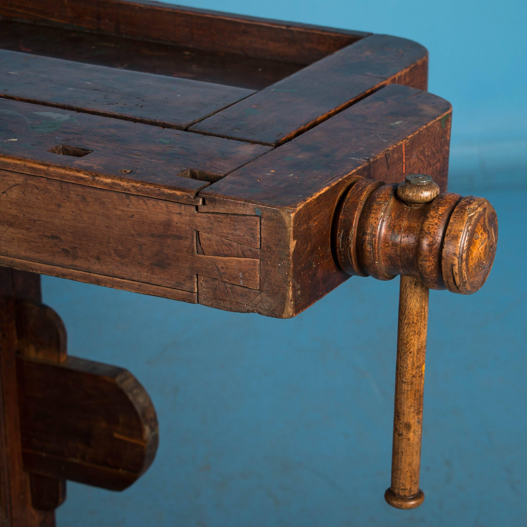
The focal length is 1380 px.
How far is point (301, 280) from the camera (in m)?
1.35
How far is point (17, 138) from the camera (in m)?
1.46
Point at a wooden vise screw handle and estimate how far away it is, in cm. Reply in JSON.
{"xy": [423, 266], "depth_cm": 137.4}
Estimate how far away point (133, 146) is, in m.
1.46
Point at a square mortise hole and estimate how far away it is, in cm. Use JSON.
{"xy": [69, 150], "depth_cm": 145.0}
